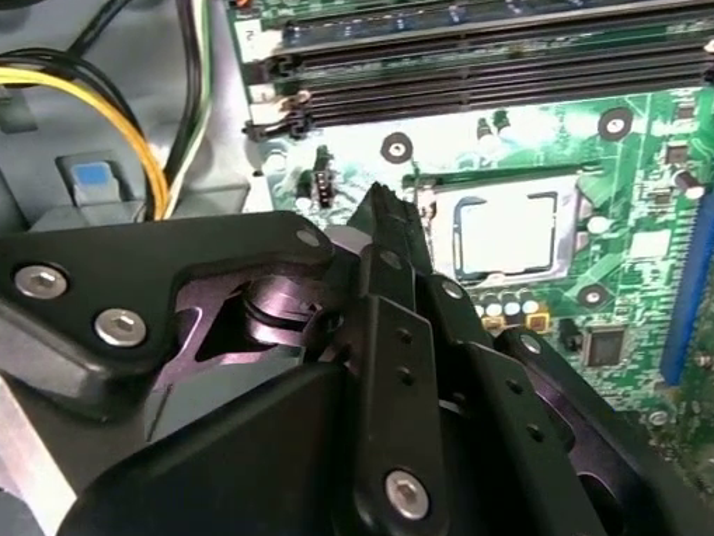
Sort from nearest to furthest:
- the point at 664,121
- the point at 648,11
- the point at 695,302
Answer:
1. the point at 648,11
2. the point at 664,121
3. the point at 695,302

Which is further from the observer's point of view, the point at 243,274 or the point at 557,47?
the point at 557,47

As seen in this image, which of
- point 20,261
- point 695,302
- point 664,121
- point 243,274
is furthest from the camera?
point 695,302

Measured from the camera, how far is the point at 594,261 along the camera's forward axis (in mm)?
225

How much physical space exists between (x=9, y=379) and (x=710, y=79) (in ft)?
0.661

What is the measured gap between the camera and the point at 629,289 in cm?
23.2

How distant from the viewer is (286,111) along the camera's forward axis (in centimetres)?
17.9

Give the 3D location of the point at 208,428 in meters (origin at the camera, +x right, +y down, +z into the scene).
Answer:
(-0.018, 0.020, 0.068)

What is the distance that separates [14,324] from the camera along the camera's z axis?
0.064m

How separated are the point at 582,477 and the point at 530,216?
0.121 metres

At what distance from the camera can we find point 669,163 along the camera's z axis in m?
0.197

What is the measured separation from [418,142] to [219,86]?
7.3cm

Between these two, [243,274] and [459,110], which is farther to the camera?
[459,110]

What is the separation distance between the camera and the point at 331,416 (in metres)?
0.079

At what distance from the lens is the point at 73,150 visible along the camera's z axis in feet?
0.699

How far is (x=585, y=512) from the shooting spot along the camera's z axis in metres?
0.074

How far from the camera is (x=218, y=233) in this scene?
0.099 m

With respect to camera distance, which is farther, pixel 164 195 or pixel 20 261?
pixel 164 195

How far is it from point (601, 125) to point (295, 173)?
109 mm

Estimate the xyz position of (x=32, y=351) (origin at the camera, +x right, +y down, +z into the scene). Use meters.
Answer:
(-0.038, 0.010, 0.064)

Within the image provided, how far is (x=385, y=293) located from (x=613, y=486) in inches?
2.09

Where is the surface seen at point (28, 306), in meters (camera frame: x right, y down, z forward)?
(-0.039, 0.005, 0.065)

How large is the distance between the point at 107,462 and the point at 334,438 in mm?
28
